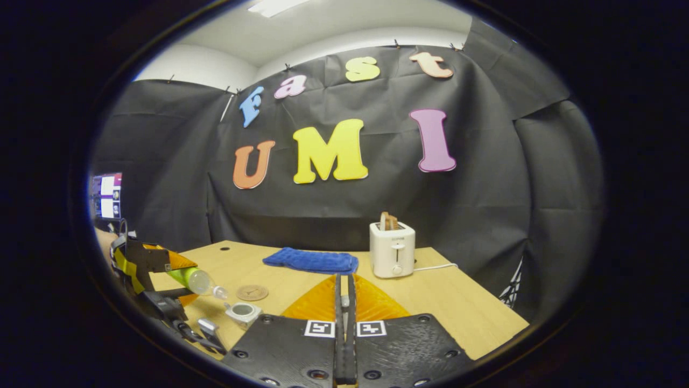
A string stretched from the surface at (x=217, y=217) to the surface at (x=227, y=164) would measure 404 mm.
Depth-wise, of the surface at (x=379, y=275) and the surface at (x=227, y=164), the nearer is the surface at (x=379, y=275).
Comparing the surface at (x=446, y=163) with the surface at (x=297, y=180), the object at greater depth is the surface at (x=297, y=180).
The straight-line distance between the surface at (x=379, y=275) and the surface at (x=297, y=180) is 573 mm.
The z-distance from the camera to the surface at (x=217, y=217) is 904 mm.
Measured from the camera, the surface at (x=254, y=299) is 312 mm away.
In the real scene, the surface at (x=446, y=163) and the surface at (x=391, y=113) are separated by 340 mm, point to point.
